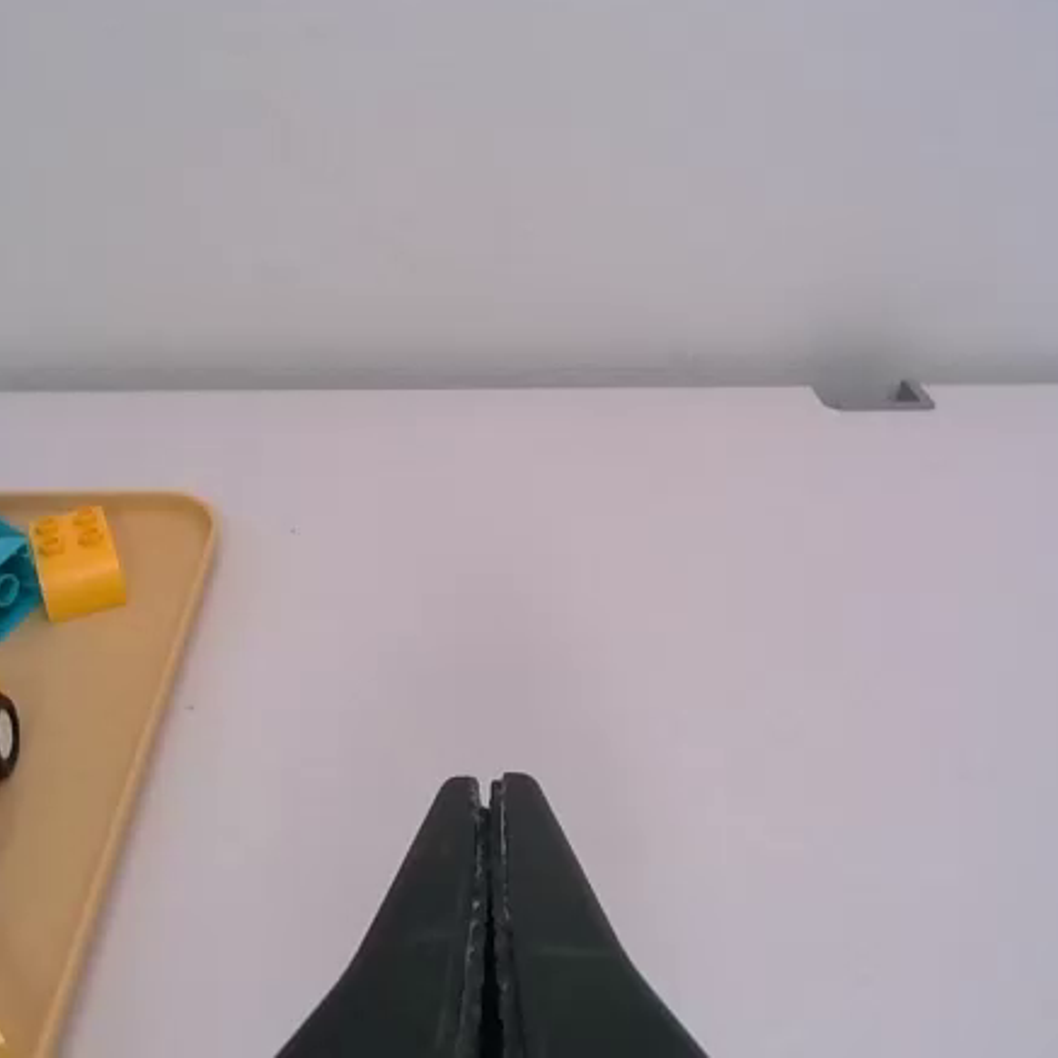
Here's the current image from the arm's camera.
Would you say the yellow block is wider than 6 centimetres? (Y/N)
N
